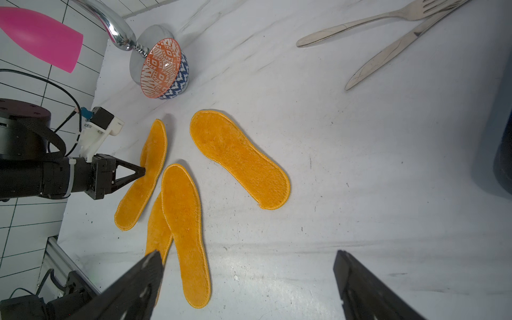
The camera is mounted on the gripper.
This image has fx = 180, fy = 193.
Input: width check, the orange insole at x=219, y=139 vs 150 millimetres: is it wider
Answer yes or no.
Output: no
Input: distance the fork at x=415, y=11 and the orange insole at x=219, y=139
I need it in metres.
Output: 0.313 metres
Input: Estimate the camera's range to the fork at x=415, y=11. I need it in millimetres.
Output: 224 millimetres
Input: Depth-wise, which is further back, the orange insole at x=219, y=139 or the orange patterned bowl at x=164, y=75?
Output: the orange patterned bowl
